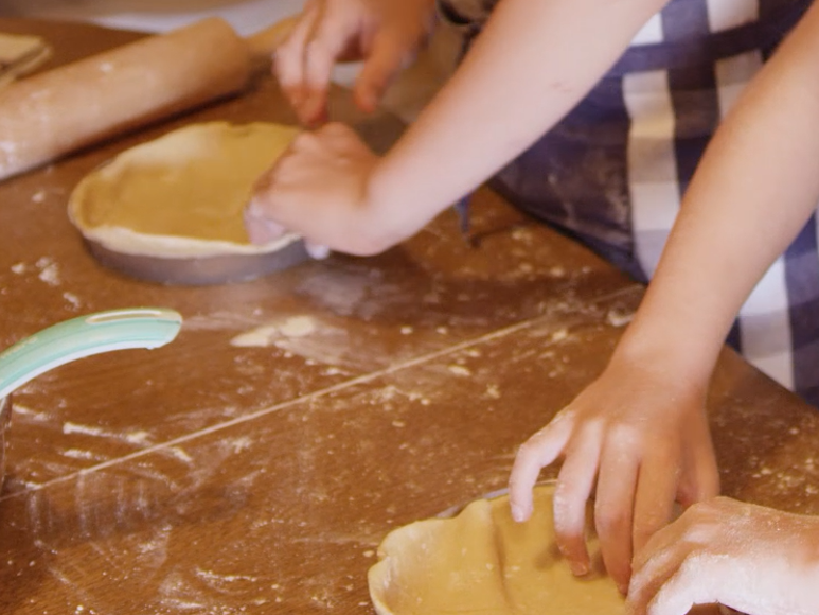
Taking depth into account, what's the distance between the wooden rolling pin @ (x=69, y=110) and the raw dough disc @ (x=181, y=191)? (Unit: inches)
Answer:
Around 5.0in, point to point.
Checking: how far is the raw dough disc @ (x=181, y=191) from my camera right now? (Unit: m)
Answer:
Looks like 1.645m.
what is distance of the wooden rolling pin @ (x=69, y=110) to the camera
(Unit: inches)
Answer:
66.5in, roughly.
